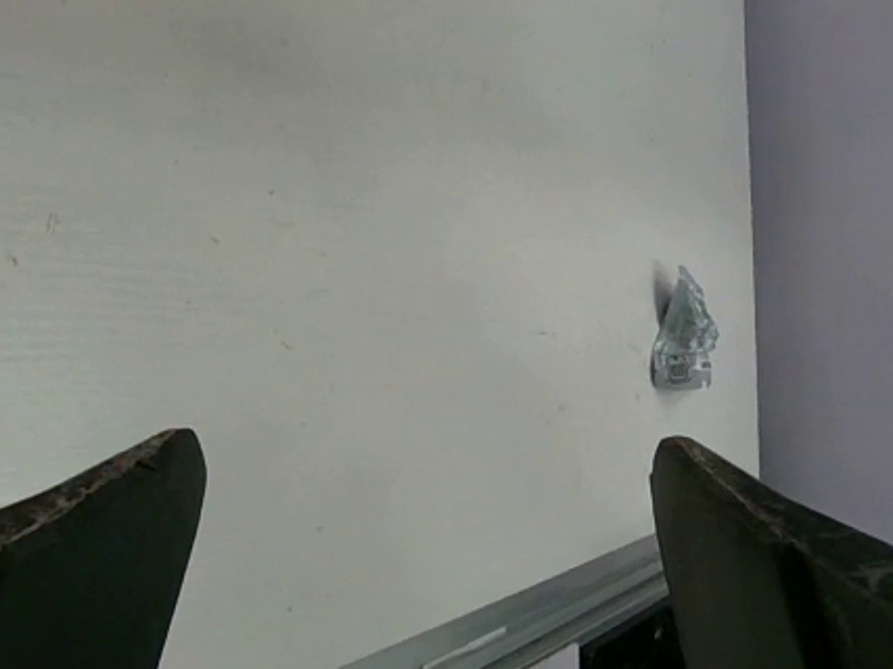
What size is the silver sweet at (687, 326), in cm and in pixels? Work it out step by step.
Physical size ≈ 8.3 cm
Edges: (677, 388), (696, 281)
Size in pixels = √((696 - 677)² + (388 - 281)²) = 109 px
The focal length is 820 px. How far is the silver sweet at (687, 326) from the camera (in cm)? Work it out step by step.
Depth = focal length · physical size / size in pixels = 820 · 8.3 / 109 = 62.4 cm
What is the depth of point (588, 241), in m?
0.557
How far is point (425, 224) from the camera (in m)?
0.438
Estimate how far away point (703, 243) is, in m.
0.695
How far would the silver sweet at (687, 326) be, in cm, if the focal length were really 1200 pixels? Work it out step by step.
Depth = focal length · physical size / size in pixels = 1200 · 8.3 / 109 = 91.4 cm
